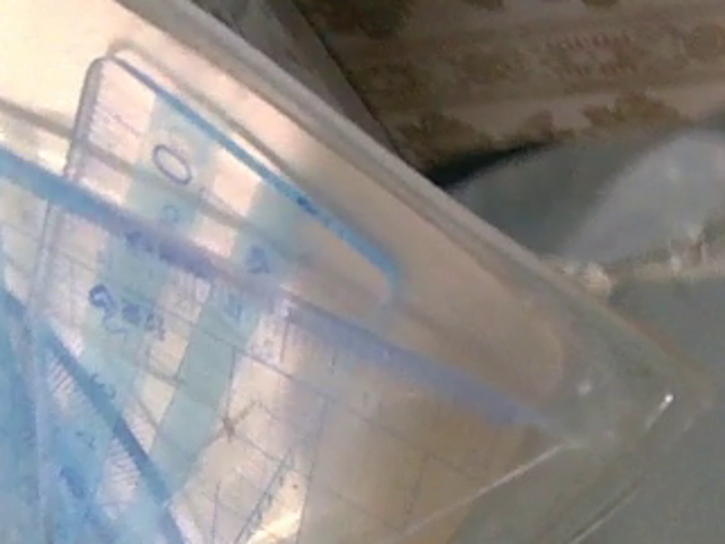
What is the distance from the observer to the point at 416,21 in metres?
0.537

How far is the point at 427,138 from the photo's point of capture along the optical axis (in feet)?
2.104

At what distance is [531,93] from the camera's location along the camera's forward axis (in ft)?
1.869

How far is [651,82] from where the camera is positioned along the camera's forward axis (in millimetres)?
532

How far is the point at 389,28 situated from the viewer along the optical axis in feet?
1.802

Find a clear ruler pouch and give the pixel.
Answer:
(213,452)

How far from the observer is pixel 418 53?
561mm
